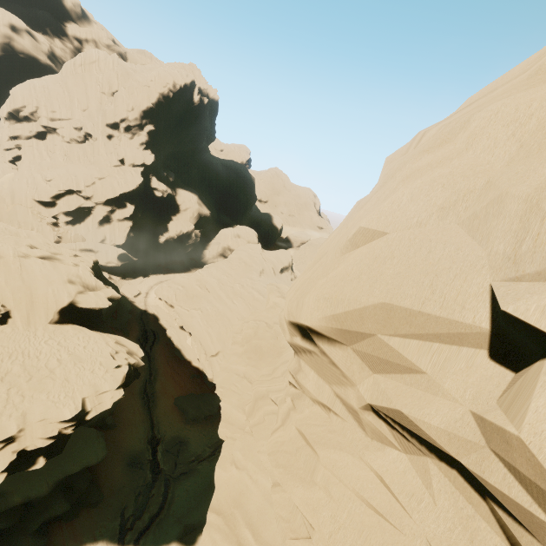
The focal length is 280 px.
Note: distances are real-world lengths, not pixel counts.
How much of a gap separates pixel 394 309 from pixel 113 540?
34015 mm

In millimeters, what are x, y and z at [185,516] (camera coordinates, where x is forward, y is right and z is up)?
(26818, -8444, -23409)

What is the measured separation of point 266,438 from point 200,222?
215 ft

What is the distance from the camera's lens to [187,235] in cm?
6730

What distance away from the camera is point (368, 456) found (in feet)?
18.0

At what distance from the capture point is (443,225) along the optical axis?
3913mm

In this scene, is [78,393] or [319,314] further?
[78,393]

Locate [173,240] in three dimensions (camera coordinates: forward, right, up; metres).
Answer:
(64.04, -23.07, 7.62)

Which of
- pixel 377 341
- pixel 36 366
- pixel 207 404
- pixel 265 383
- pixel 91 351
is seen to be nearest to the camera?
pixel 377 341

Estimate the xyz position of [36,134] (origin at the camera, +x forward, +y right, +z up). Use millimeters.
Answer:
(62137, -53349, 31258)

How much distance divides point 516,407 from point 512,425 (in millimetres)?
182

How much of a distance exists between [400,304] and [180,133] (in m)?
75.2

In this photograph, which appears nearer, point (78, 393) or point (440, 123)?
point (440, 123)

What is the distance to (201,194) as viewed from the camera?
243 ft

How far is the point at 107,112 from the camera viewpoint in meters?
58.7

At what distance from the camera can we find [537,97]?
3.45 metres

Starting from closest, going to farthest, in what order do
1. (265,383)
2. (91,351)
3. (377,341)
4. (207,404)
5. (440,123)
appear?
1. (377,341)
2. (440,123)
3. (265,383)
4. (91,351)
5. (207,404)

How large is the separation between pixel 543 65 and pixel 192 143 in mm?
79185

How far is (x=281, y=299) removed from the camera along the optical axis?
23655mm

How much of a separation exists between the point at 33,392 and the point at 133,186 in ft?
160

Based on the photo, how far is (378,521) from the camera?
5065mm

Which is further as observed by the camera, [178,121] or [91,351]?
[178,121]

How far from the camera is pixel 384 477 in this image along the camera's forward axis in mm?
5050
